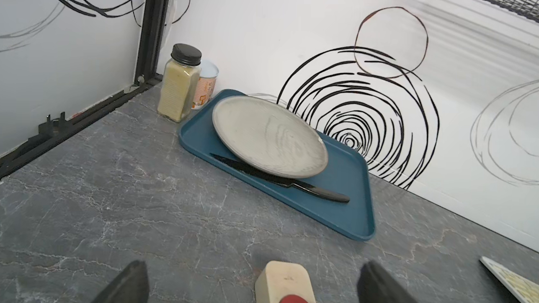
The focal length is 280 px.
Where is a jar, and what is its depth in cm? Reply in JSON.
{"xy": [180, 75], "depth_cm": 40.4}
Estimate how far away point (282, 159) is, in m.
0.439
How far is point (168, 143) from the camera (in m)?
0.394
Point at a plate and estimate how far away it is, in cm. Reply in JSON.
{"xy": [272, 140], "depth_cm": 47.4}
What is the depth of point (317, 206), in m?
0.396
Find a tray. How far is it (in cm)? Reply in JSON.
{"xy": [345, 175], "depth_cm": 48.0}
